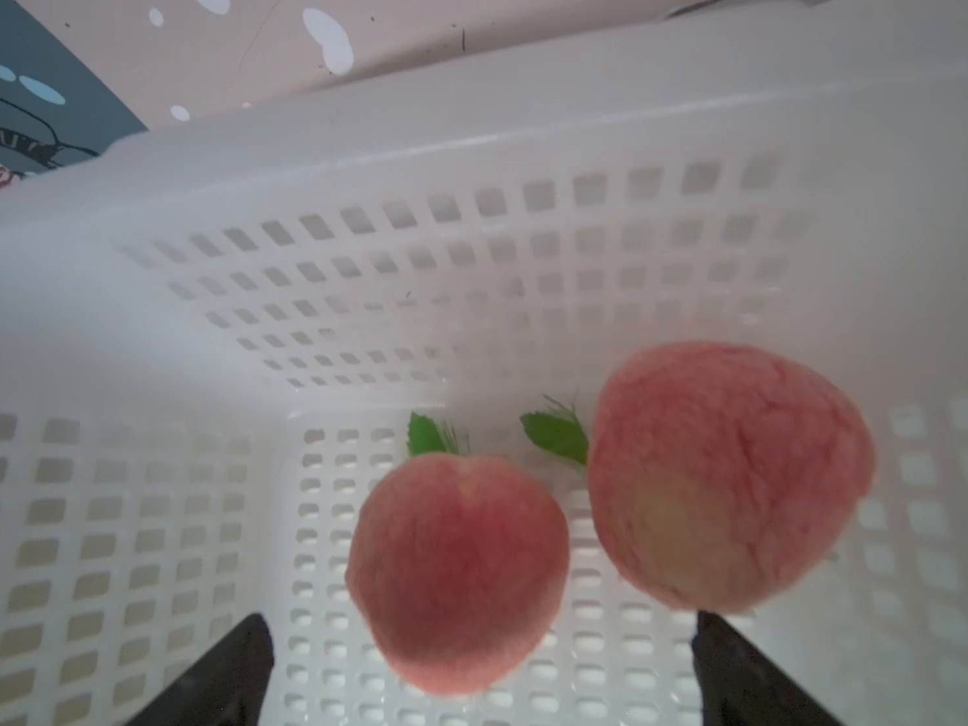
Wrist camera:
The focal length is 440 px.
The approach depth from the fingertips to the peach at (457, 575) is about 0.9 cm.
